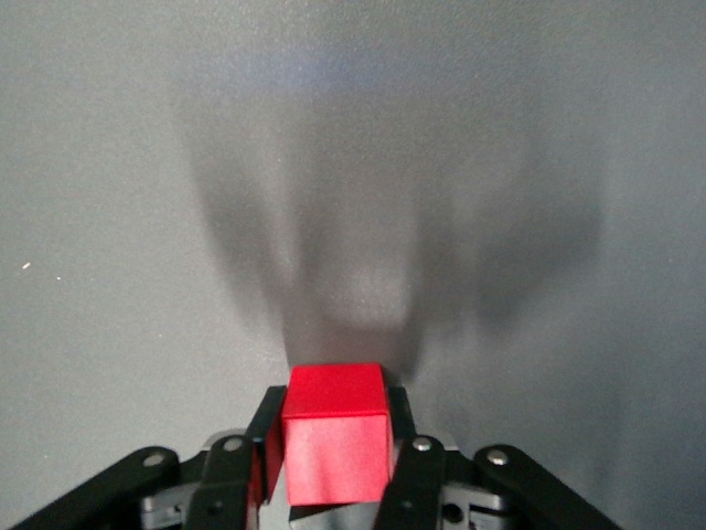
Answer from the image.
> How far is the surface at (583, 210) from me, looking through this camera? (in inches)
Roughly 5.7 inches.
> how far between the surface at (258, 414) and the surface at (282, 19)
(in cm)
Roughly 12.5 centimetres.
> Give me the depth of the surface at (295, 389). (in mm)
Roughly 147 millimetres.
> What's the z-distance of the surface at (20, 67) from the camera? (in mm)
Roughly 138 millimetres.
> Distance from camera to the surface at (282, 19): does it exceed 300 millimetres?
No.
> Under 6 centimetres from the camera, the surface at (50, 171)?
No.
